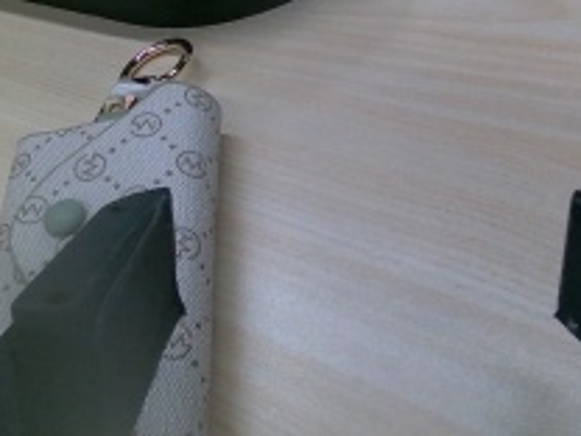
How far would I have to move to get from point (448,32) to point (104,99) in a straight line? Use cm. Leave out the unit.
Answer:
12.0
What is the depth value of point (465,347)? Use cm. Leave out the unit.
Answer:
14.4
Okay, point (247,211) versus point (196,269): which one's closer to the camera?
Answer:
point (196,269)
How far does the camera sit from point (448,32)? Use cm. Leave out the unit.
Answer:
19.3
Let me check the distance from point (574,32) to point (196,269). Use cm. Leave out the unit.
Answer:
13.4
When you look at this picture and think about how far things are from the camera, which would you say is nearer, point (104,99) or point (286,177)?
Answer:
point (286,177)
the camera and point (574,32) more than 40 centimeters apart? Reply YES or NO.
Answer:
NO
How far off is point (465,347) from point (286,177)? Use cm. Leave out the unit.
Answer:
7.0
